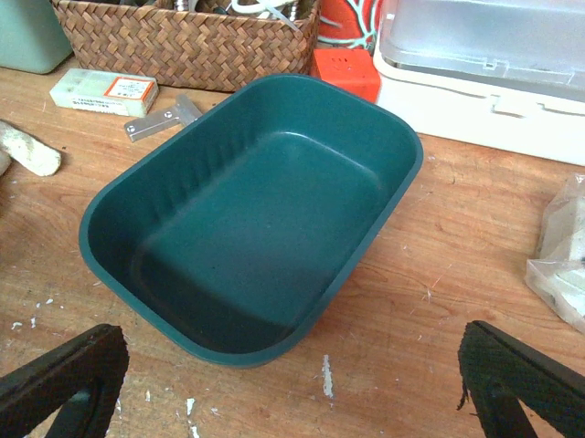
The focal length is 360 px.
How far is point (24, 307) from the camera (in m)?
0.251
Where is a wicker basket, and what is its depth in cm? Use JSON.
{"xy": [182, 41], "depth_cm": 35.1}
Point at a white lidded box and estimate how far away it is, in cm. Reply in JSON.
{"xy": [483, 46], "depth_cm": 30.2}
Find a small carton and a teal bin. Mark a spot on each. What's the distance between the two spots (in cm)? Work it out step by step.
Small carton: pixel (103, 91), depth ≈ 36.7 cm
Teal bin: pixel (256, 219), depth ≈ 30.4 cm
Difference in the image plane ≈ 21.2 cm
Depth difference = 36.7 - 30.4 = 6.3 cm
Distance = √(difference in the image plane² + depth difference²) = √(21.2² + 6.3²) = 22.1 cm
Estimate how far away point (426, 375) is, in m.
0.243
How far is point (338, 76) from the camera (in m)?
0.339
